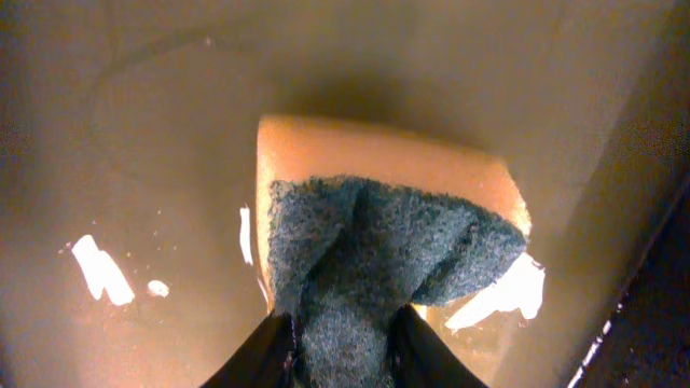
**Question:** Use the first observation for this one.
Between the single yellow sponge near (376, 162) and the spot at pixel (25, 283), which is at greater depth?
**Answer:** spot at pixel (25, 283)

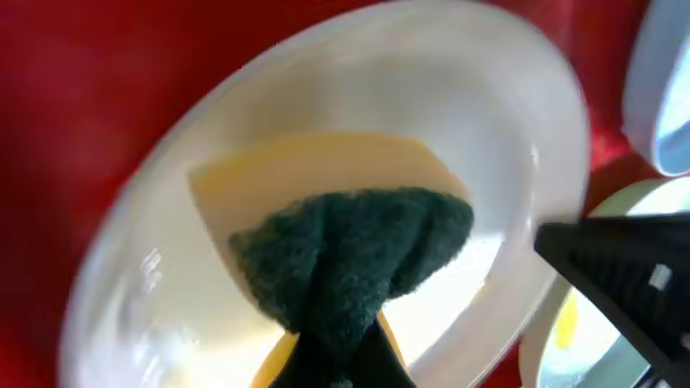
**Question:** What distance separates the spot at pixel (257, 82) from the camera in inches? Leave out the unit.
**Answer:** 3.2

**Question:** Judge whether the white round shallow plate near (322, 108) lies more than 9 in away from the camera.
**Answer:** nope

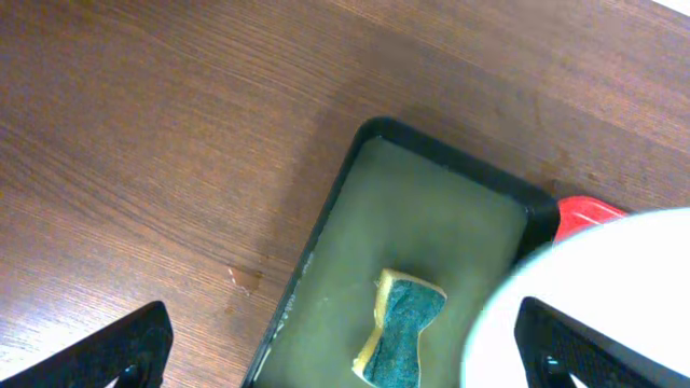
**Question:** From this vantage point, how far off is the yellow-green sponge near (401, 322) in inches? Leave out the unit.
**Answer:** 11.3

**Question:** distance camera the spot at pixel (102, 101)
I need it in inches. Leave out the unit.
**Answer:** 12.4

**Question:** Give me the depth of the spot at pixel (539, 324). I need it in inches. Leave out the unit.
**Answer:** 3.3

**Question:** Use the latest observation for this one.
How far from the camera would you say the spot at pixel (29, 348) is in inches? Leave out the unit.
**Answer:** 11.4

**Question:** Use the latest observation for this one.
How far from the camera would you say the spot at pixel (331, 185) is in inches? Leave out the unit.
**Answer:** 12.7

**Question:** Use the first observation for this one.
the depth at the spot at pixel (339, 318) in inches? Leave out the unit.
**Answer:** 2.9

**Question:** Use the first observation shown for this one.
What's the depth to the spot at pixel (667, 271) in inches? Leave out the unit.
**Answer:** 3.4

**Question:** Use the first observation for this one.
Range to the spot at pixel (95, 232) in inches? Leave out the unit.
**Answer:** 3.6

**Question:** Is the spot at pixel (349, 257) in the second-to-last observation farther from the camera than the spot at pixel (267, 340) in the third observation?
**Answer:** nope

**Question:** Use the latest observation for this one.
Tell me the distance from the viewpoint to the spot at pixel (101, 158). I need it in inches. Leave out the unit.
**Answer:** 12.2

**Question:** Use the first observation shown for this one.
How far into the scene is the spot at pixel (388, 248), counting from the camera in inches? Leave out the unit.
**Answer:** 2.7

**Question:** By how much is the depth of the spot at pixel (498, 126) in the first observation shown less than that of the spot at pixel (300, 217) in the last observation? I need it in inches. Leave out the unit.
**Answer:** 9.3

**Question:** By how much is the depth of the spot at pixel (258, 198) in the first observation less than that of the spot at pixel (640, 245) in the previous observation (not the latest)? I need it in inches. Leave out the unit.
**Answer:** 1.6

